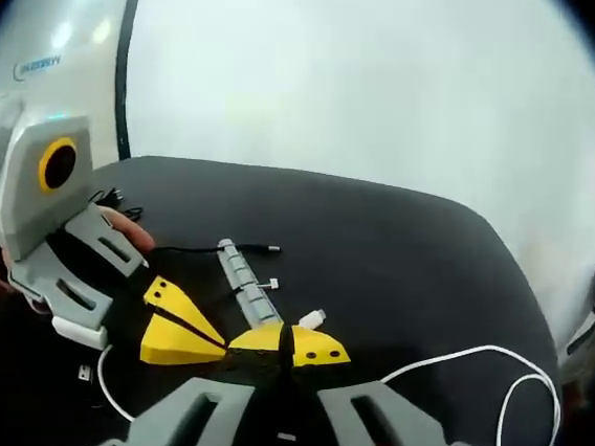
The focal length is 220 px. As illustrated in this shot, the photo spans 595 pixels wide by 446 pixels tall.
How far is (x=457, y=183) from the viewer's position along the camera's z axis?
0.362 metres

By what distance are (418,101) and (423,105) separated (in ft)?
0.042

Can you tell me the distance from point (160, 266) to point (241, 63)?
50.7cm

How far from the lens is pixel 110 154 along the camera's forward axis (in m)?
0.706

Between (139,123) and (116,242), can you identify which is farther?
(139,123)

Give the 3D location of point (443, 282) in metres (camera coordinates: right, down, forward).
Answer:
(0.139, 0.055, 0.172)

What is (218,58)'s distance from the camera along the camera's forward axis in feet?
1.448

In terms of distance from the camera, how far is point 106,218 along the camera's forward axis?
0.116 meters

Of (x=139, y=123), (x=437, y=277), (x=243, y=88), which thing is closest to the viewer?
(x=437, y=277)

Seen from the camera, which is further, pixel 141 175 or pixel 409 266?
pixel 141 175

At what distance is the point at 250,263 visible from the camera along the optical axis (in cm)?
19.0

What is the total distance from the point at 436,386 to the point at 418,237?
193 mm

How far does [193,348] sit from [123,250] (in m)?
0.075

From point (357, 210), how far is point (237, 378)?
278mm

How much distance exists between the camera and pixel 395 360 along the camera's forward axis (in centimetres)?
10.6

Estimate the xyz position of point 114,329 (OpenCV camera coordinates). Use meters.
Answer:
(-0.087, 0.050, 0.069)

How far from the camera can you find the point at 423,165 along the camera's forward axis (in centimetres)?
38.2

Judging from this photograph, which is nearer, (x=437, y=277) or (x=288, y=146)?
(x=437, y=277)

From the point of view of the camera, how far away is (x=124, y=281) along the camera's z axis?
94mm

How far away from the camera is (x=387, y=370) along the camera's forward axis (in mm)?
101

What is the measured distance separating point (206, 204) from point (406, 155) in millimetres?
376

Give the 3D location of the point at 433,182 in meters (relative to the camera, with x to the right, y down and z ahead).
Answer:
(0.278, -0.084, 0.387)

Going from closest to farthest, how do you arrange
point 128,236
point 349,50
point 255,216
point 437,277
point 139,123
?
point 128,236 < point 437,277 < point 255,216 < point 349,50 < point 139,123
